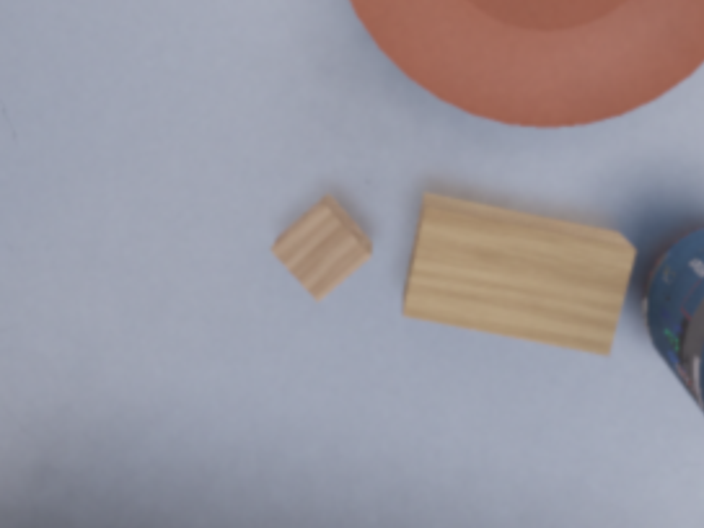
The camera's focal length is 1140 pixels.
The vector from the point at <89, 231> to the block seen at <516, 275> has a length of 168 mm.
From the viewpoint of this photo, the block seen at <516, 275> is 415 mm away.
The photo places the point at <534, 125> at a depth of 424 mm.
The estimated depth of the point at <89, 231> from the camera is 456 mm.
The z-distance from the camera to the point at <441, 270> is 416 mm.
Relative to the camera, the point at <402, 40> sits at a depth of 421 mm.
